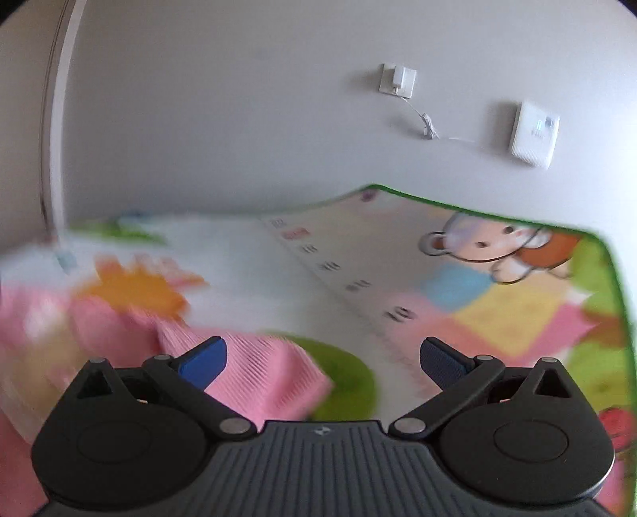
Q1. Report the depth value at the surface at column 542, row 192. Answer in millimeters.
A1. 674 mm.

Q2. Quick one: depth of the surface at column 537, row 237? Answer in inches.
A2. 13.4 in.

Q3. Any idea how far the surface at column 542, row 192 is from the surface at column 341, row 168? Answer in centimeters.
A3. 60.2 cm.

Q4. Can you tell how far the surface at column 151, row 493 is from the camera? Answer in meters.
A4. 0.033 m.

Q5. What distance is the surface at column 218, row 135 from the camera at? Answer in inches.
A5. 32.4 in.

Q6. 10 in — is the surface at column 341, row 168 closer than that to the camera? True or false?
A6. False.

